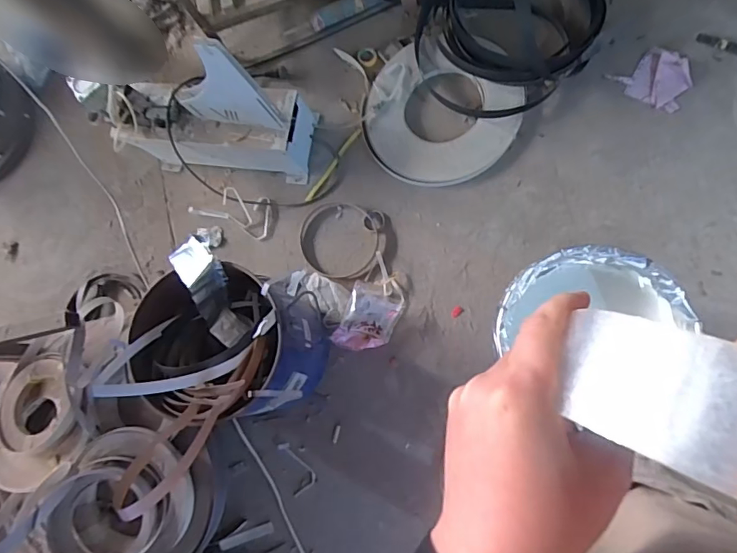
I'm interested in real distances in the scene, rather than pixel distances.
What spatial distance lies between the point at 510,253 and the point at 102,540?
1.085 metres

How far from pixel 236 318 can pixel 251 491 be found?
47.4cm

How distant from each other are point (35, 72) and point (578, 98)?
62.46 inches

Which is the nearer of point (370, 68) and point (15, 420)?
point (15, 420)

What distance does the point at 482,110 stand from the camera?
1248 millimetres

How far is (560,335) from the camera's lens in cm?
21.2

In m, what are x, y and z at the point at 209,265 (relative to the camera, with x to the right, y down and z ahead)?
(-0.284, -0.020, 0.897)

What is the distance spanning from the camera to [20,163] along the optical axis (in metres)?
1.526

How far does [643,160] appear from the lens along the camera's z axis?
1168 millimetres

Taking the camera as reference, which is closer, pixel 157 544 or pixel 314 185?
pixel 157 544

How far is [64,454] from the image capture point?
41.95 inches

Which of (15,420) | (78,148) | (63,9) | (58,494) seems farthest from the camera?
(78,148)

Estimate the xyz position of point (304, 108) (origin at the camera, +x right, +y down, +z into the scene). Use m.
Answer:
(-0.161, -0.423, 1.265)

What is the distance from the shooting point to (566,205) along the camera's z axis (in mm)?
1184

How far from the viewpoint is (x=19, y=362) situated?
1.140m

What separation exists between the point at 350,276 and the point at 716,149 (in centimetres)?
89.6

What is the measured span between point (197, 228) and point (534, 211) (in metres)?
0.876

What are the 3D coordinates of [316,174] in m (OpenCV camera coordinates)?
(-0.139, -0.271, 1.328)

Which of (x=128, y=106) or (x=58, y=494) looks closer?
(x=58, y=494)

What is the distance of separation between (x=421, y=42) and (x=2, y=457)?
54.28 inches

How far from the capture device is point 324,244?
128.8 centimetres

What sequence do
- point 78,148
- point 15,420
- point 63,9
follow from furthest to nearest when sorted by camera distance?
point 78,148, point 63,9, point 15,420

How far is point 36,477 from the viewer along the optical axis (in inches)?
43.34
